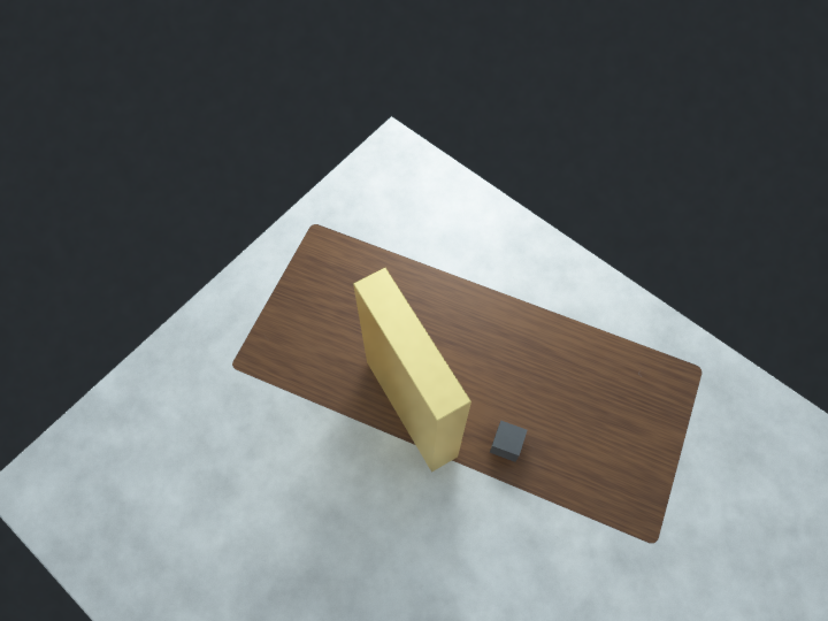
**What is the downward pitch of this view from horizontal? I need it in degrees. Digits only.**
65

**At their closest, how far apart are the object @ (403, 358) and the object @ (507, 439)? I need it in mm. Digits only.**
39

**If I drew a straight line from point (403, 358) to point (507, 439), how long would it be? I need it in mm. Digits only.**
223

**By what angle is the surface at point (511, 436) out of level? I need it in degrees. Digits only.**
0

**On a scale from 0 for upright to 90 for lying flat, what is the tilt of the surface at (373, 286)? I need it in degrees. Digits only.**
90

